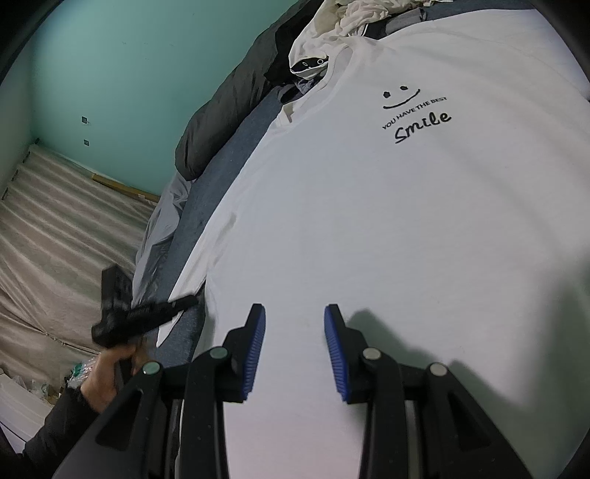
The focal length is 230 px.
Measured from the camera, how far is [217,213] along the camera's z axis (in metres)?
0.430

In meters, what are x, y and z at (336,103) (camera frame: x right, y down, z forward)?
(0.051, -0.176, 0.222)

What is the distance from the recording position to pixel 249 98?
662mm

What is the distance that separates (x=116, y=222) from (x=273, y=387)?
6.889 ft

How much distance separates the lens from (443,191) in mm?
97

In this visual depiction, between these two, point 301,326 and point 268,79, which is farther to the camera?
point 268,79

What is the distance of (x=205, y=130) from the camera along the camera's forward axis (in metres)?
0.860

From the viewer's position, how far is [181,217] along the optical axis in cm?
108.5

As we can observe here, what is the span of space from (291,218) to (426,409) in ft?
0.606

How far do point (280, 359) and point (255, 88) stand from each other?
0.810 meters

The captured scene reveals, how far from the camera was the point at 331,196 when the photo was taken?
0.571 ft

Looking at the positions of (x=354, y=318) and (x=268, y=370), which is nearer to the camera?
(x=354, y=318)

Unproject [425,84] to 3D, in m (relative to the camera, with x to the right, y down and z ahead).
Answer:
(0.108, -0.137, 0.122)

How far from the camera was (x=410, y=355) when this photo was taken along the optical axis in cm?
8.4

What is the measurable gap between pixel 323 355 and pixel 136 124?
1.732 metres

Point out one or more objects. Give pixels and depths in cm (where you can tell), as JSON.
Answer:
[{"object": "dark blanket", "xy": [229, 110], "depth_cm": 72.8}, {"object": "teal wall", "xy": [129, 74]}, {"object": "covered floor", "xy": [55, 240]}, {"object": "white T-shirt", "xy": [387, 220], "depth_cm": 12.3}]

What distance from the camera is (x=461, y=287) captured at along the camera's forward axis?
0.076 metres

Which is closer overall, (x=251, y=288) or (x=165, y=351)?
(x=251, y=288)
